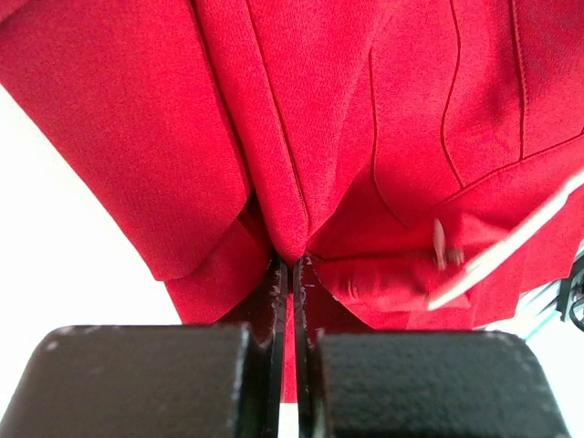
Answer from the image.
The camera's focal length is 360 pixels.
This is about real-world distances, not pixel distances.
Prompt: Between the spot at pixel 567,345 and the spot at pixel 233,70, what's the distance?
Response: 52.4 centimetres

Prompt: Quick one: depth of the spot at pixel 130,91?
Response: 10.5 centimetres

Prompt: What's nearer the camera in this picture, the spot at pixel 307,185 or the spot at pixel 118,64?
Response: The spot at pixel 118,64

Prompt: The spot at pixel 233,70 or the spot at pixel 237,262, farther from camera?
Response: The spot at pixel 237,262

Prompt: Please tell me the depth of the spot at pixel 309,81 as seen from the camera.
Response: 12.4 centimetres

